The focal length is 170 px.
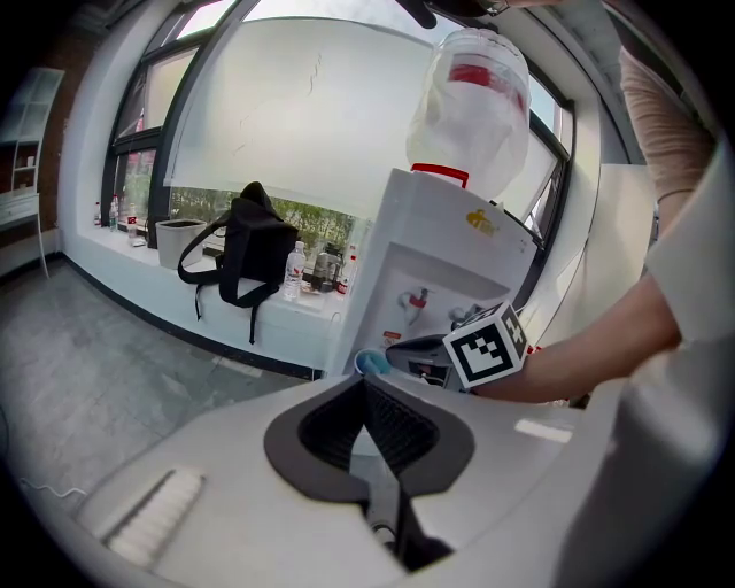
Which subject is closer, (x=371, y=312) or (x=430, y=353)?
(x=430, y=353)

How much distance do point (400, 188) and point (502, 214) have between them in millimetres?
165

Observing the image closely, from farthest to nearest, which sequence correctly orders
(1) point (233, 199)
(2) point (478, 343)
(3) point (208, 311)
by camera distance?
1. (3) point (208, 311)
2. (1) point (233, 199)
3. (2) point (478, 343)

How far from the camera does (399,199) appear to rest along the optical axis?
0.210 m

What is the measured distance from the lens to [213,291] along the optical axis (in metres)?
0.573

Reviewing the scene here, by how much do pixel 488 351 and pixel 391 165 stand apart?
927mm

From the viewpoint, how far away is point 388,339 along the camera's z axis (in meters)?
0.314

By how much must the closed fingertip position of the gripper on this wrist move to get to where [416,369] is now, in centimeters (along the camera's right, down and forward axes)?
(6.5, 5.6, 12.1)

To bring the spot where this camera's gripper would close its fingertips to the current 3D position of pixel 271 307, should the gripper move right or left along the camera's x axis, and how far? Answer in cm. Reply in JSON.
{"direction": "left", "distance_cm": 37.2}

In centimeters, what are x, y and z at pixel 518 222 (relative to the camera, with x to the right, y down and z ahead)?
(95.4, -44.1, 82.8)

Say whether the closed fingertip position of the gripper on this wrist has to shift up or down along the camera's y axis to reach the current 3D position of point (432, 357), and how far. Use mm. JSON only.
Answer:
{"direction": "down", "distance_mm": 32}

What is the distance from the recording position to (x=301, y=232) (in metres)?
0.883

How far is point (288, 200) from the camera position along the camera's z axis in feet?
2.618

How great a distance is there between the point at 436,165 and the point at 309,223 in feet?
2.492

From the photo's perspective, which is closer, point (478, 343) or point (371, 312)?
point (478, 343)

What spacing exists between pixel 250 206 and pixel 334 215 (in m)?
0.432

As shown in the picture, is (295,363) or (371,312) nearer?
(371,312)

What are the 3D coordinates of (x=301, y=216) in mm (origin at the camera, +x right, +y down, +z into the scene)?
(-339, -405, 845)

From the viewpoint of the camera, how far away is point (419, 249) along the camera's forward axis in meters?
0.236

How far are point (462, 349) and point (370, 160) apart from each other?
0.927m

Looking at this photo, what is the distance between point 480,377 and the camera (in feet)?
0.506

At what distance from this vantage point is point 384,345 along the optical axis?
12.65 inches

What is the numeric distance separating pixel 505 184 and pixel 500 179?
2.4cm

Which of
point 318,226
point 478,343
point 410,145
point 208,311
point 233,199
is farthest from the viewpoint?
point 318,226

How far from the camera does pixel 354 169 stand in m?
0.757

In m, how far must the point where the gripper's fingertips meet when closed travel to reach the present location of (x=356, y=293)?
0.167

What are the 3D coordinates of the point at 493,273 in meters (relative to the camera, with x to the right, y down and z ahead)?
(0.214, -0.032, 0.251)
